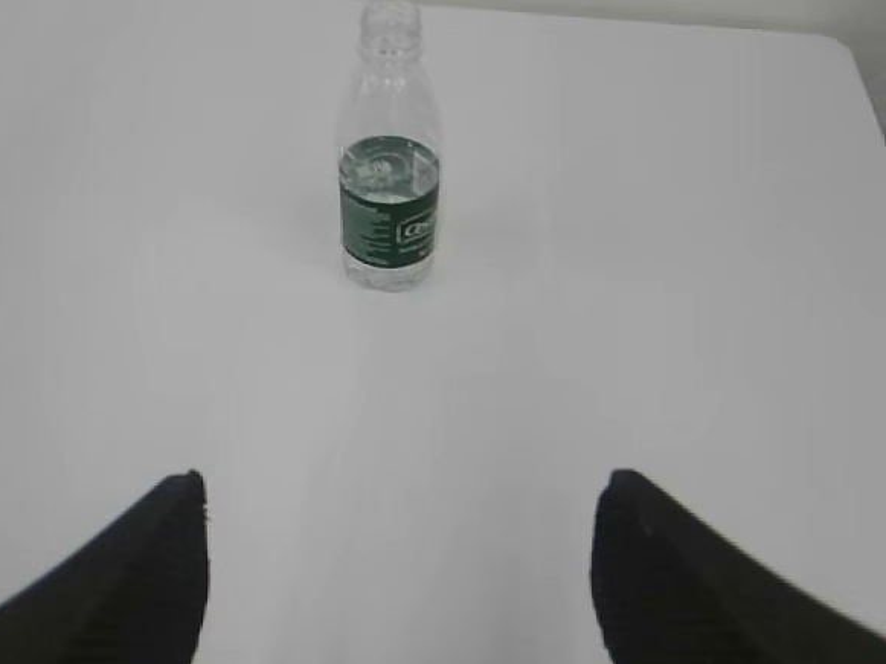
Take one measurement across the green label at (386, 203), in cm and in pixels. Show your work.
Real size ≈ 5.4 cm
Edge pixels: (342, 203), (438, 203)
Apparent size = 438 - 342 = 96 px
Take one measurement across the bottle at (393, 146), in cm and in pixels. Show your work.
Real size ≈ 5.4 cm
Edge pixels: (339, 146), (439, 146)
Apparent size = 439 - 339 = 100 px
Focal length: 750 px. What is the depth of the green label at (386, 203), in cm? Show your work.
Depth = focal length × real size / apparent size = 750 × 5.4 / 96 = 42.2 cm
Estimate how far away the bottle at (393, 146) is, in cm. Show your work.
Depth = focal length × real size / apparent size = 750 × 5.4 / 100 = 40.5 cm
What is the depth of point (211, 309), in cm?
46.0
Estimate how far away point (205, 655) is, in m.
0.34
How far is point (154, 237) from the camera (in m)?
0.50
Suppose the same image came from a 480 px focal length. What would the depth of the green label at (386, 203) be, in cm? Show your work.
Depth = focal length × real size / apparent size = 480 × 5.4 / 96 = 27.0 cm
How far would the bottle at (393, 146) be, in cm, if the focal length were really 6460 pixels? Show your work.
Depth = focal length × real size / apparent size = 6460 × 5.4 / 100 = 348.8 cm
